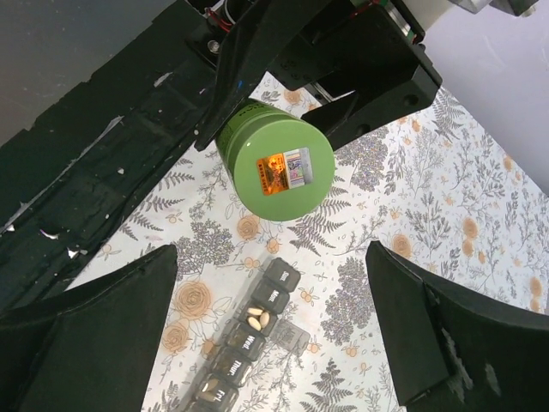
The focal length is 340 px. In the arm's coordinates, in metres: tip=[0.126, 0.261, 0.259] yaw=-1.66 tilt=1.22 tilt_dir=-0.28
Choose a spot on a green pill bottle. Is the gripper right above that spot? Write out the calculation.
Green pill bottle: pixel (277, 156)
Going straight down, the gripper lands at: (168, 287)
Error right in the picture: about -0.003 m
Error up in the picture: about 0.043 m
Picture right, in the arm's axes = (cos(yaw), sin(yaw)) = (cos(-1.66), sin(-1.66)) = (-0.089, -0.996)
Picture up, in the arm's axes = (-sin(yaw), cos(yaw)) = (0.996, -0.089)
Move = error right * picture right + error up * picture up = -0.003 * (-0.089, -0.996) + 0.043 * (0.996, -0.089) = (0.043, -0.001) m
Target = tip + move = (0.126, 0.261) + (0.043, -0.001) = (0.169, 0.260) m
Distance to move = sqrt(0.043^2 + (-0.001)^2) = 0.043 m
Lined up (within 0.02 m)? 0.043 >= 0.02, so no
